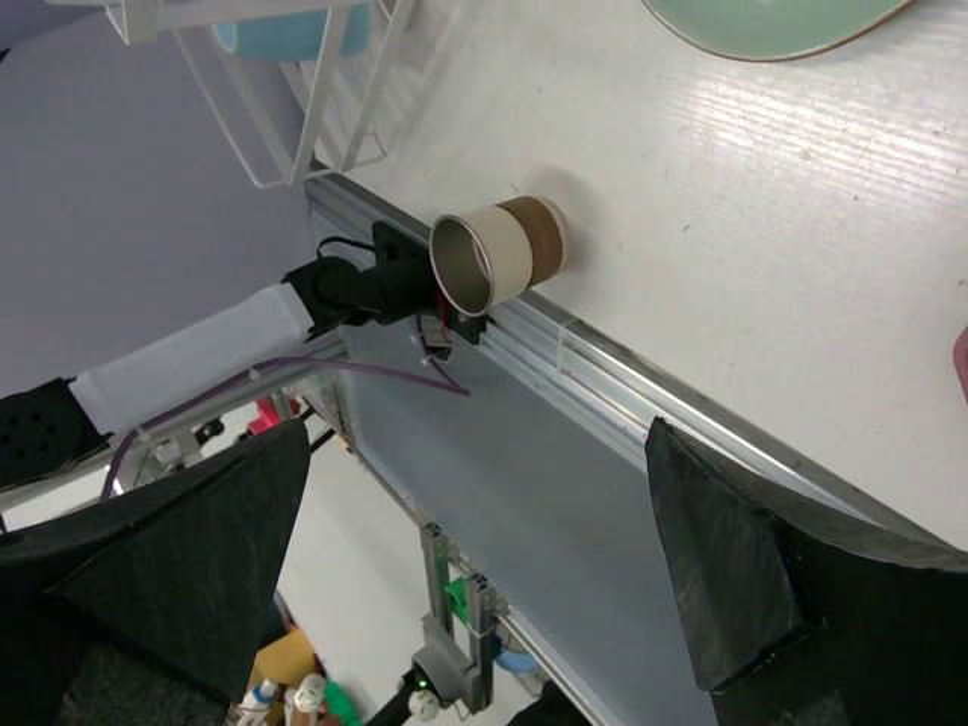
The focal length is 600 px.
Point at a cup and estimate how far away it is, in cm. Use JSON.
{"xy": [495, 250], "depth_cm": 41.4}
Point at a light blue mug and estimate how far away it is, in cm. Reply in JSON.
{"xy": [280, 38], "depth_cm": 44.6}
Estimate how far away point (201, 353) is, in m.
0.512
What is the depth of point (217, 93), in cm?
65.4
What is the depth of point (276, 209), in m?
0.811
